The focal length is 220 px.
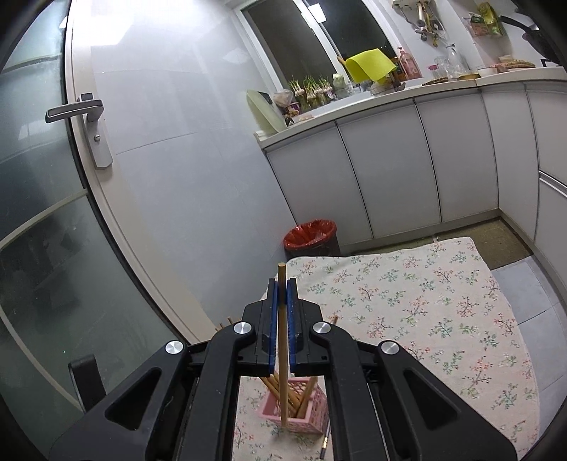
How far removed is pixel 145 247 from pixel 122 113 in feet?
1.362

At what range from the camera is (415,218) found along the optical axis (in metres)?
0.977

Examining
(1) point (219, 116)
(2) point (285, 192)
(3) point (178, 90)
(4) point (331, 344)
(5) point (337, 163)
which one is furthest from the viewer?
(2) point (285, 192)

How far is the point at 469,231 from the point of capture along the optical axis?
85.7 cm

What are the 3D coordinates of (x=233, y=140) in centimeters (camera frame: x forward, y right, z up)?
(87.0, -21.6, 39.4)

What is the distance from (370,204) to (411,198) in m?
0.219

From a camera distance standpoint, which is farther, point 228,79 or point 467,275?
point 228,79

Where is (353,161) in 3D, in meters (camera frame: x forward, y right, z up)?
(0.961, 0.330, 0.334)

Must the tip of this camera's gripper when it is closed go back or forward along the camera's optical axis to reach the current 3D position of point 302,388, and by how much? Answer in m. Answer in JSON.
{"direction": "forward", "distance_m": 0.149}

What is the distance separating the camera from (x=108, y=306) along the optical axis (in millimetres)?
265

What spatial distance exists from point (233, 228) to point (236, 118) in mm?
540

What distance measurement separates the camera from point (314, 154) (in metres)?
1.009

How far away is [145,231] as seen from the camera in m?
0.349

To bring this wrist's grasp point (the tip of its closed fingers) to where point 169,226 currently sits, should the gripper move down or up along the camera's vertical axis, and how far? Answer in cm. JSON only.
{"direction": "up", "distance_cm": 5.1}

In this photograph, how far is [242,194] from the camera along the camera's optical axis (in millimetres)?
857

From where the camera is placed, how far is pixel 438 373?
0.238 metres

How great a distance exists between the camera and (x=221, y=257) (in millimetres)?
690

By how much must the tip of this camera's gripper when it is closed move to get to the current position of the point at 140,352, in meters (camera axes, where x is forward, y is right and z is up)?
(0.157, -0.258, -0.181)

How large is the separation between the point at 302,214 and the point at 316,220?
113 mm

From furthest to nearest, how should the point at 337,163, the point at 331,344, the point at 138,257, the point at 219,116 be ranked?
the point at 337,163 > the point at 219,116 > the point at 138,257 > the point at 331,344

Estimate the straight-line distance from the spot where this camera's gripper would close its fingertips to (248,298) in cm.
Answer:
67.9

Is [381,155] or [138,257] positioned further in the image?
[381,155]

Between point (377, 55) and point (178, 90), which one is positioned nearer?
point (178, 90)

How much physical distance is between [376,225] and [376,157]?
35.2 cm

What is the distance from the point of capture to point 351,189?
3.381 feet

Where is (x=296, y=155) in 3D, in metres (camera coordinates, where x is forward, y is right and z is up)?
(1.042, 0.064, 0.379)

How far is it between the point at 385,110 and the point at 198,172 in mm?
821
